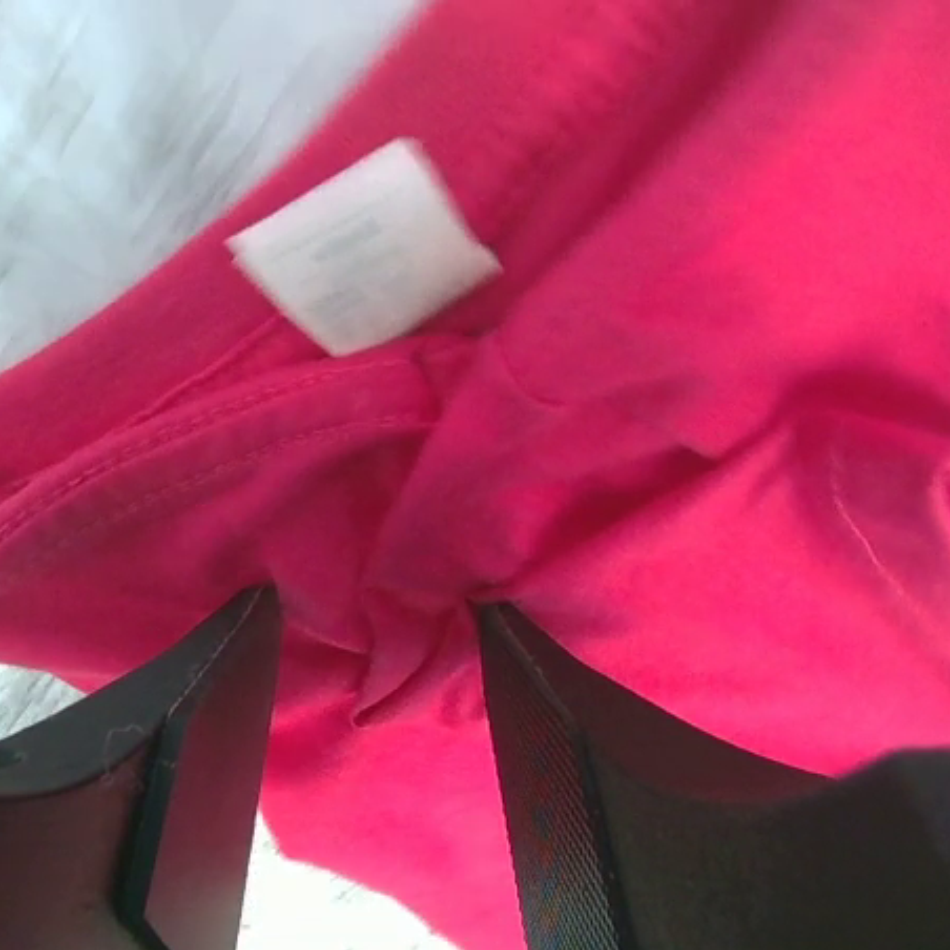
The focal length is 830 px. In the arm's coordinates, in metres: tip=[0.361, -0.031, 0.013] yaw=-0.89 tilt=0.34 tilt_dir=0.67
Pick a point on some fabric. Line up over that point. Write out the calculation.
Fabric: at (740, 429)
Spot straight below the gripper: (373, 611)
Offset right in the image ≈ 0.056 m
Offset up in the image ≈ 0.039 m
Image right, in the arm's axes = (cos(yaw), sin(yaw)) = (cos(-0.89), sin(-0.89)) = (0.629, -0.777)
Image up, in the arm's axes = (-sin(yaw), cos(yaw)) = (0.777, 0.629)
Move = offset right * image right + offset up * image up = 0.056 * (0.629, -0.777) + 0.039 * (0.777, 0.629) = (0.066, -0.019) m
New position = tip + move = (0.361, -0.031) + (0.066, -0.019) = (0.427, -0.050) m
Length of the move = sqrt(0.066^2 + (-0.019)^2) = 0.069 m
Lined up to begin with (within 0.02 m)? 0.069 >= 0.02, so no
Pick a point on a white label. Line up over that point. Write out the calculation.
White label: at (370, 251)
Spot straight below the gripper: (373, 611)
Offset right in the image ≈ 0.000 m
Offset up in the image ≈ 0.065 m
Image right, in the arm's axes = (cos(yaw), sin(yaw)) = (cos(-0.89), sin(-0.89)) = (0.629, -0.777)
Image up, in the arm's axes = (-sin(yaw), cos(yaw)) = (0.777, 0.629)
Move = offset right * image right + offset up * image up = 0.000 * (0.629, -0.777) + 0.065 * (0.777, 0.629) = (0.051, 0.041) m
New position = tip + move = (0.361, -0.031) + (0.051, 0.041) = (0.412, 0.010) m
Length of the move = sqrt(0.051^2 + 0.041^2) = 0.065 m
Lined up to begin with (within 0.02 m)? 0.065 >= 0.02, so no
